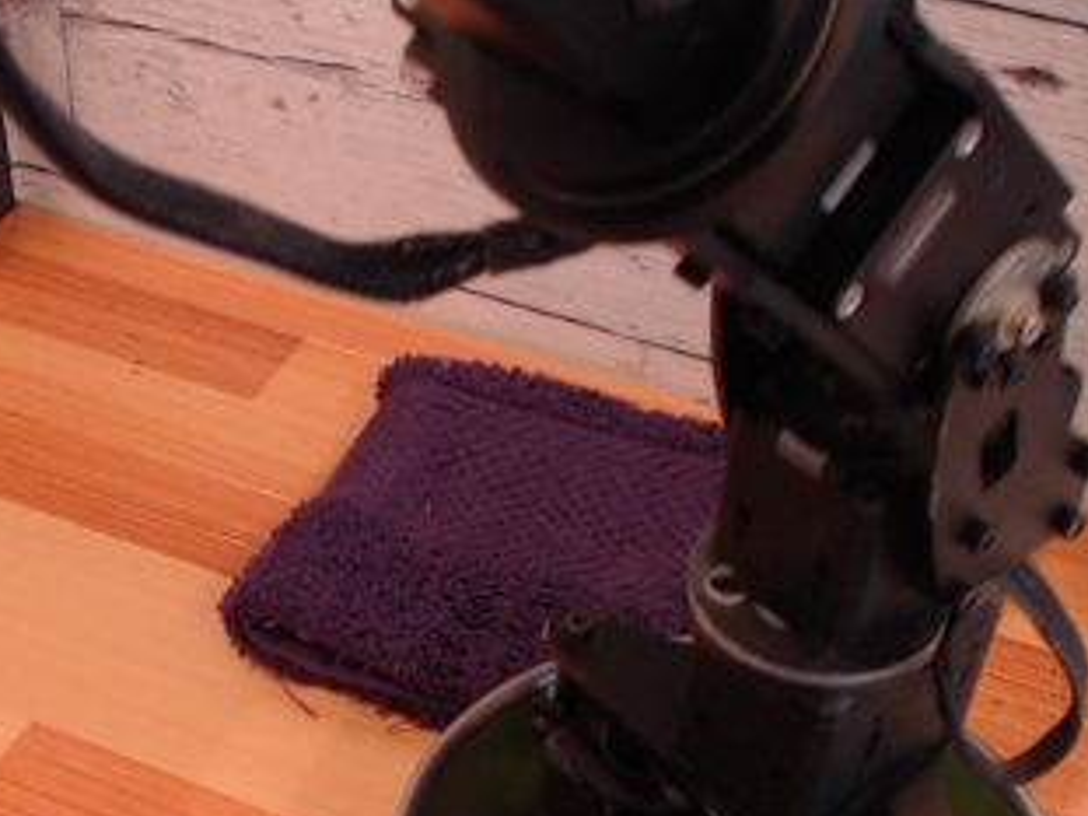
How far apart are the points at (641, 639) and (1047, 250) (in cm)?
12.7
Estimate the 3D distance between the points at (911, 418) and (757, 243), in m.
0.075
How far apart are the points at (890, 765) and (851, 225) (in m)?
0.132
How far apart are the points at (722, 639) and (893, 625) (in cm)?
2.6
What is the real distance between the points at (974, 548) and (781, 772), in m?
0.054
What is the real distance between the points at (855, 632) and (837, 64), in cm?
12.5
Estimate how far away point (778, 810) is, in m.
0.349
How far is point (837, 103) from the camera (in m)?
0.210
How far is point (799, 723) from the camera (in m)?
0.334
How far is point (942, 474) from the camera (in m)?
0.288
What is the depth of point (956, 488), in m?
0.291
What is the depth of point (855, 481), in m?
0.300
